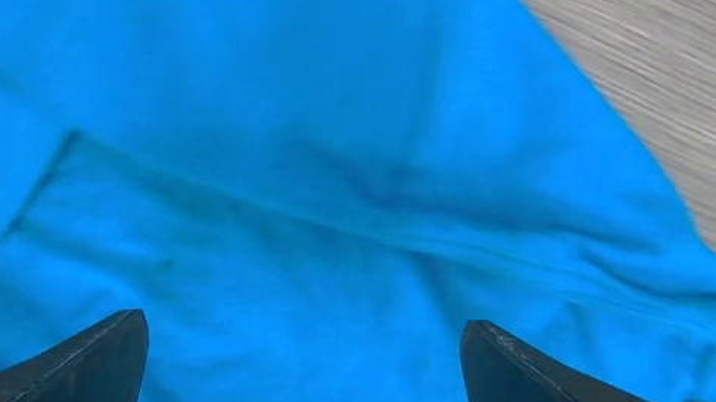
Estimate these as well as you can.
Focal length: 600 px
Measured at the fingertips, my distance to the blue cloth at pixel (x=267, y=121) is 0.091 metres.
